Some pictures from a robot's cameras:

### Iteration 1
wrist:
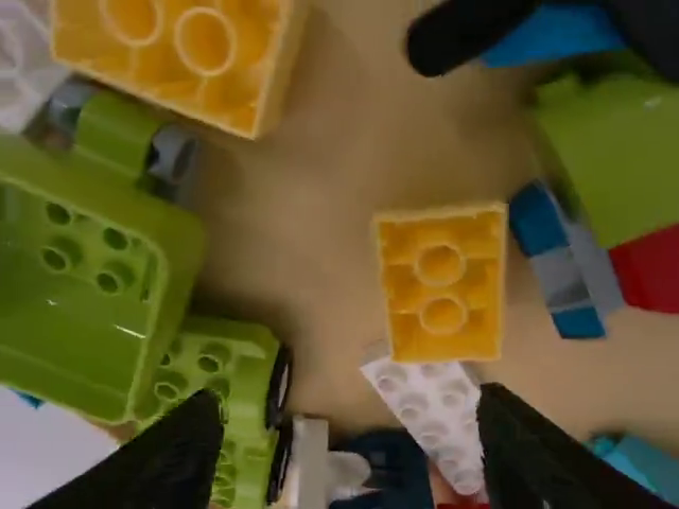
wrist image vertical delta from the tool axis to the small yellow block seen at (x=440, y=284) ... up: 1.5 centimeters
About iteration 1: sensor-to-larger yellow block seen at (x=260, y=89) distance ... 9.8 centimeters
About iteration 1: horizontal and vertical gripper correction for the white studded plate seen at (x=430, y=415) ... right: 3.0 centimeters and down: 5.0 centimeters

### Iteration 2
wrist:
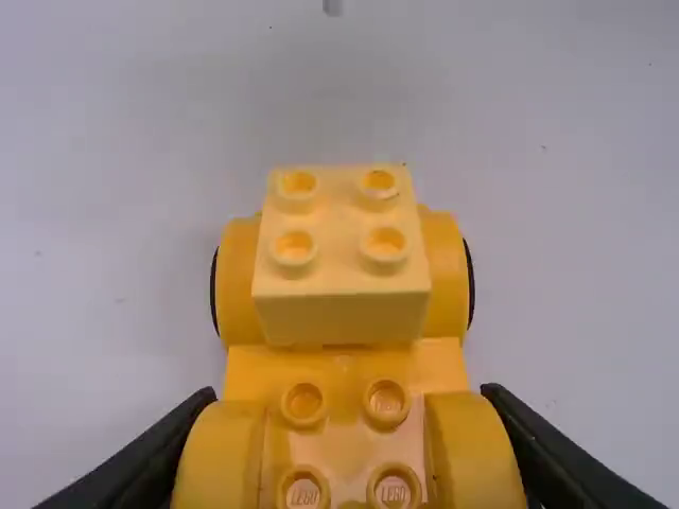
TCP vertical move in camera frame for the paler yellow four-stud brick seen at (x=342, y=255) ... up

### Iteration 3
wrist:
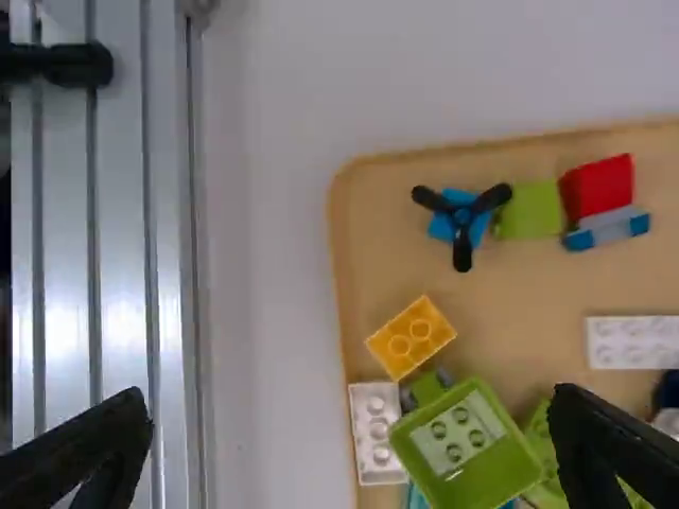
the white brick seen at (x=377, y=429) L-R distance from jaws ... right: 1.8 centimeters

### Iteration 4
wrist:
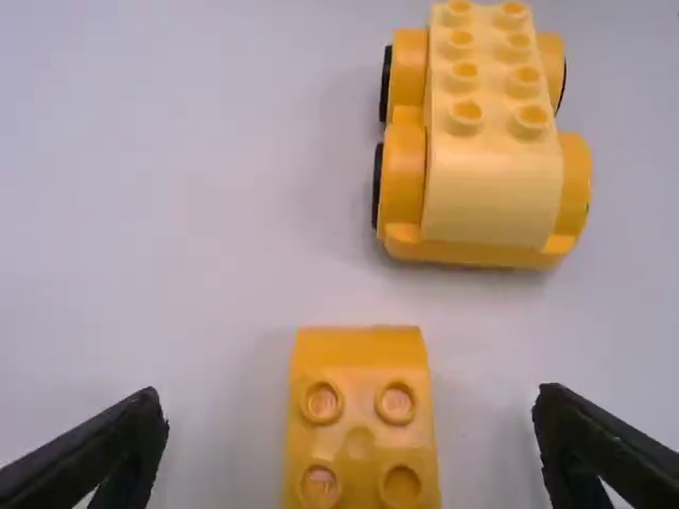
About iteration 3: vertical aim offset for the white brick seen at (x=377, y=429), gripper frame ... down: 14.7 centimeters
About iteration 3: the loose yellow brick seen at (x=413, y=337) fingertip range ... 17.6 centimeters
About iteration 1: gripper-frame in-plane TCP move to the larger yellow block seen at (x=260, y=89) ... left: 2.1 centimeters and up: 6.6 centimeters
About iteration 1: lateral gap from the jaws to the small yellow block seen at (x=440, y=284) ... right: 2.5 centimeters
